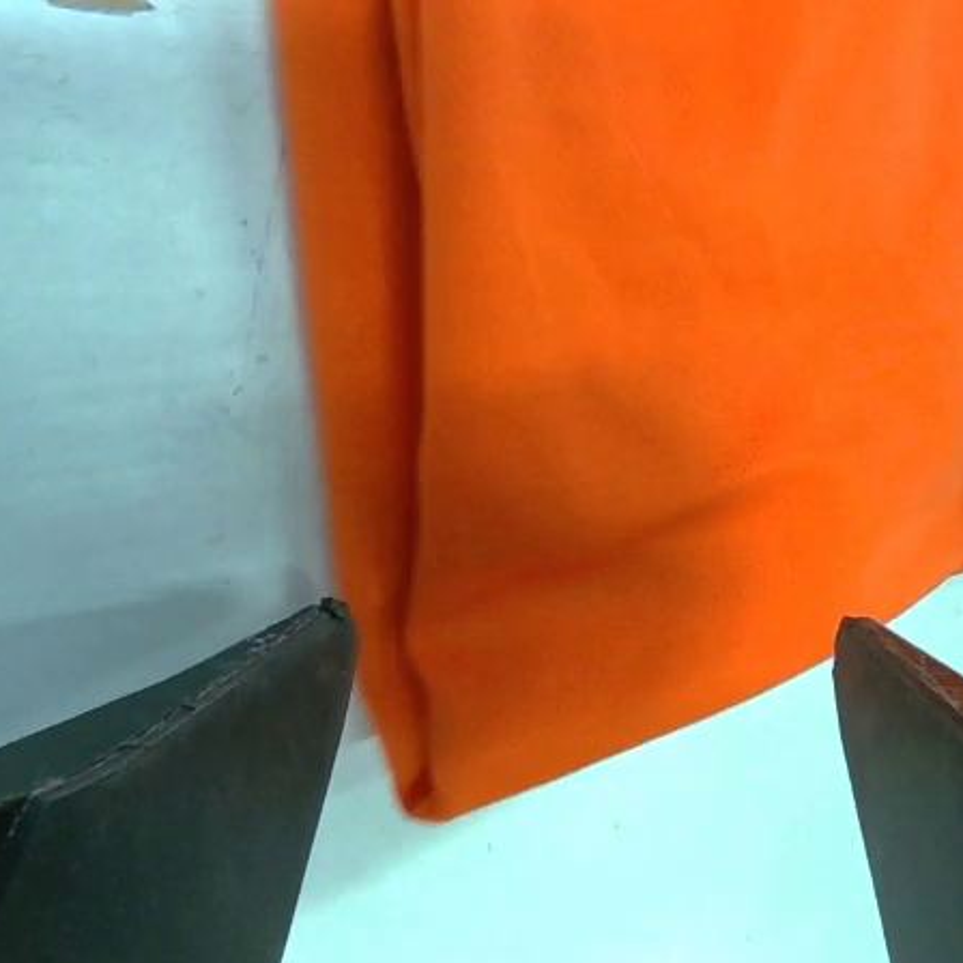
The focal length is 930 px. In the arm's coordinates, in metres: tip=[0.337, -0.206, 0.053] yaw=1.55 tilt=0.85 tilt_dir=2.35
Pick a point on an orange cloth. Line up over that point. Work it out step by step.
Orange cloth: pixel (723, 241)
Where the gripper would land: (477, 569)
Gap right in the picture ~ 0.054 m
Gap up in the picture ~ 0.059 m
Picture right, in the arm's axes = (cos(yaw), sin(yaw)) = (cos(1.55), sin(1.55)) = (0.021, 1.000)
Picture up, in the arm's axes = (-sin(yaw), cos(yaw)) = (-1.000, 0.021)
Move = gap right * picture right + gap up * picture up = 0.054 * (0.021, 1.000) + 0.059 * (-1.000, 0.021) = (-0.058, 0.055) m
Goal = tip + move = (0.337, -0.206) + (-0.058, 0.055) = (0.279, -0.151) m
Distance to move = sqrt((-0.058)**2 + 0.055**2) = 0.080 m
Lined up to begin with (within 0.02 m)? 0.080 >= 0.02, so no
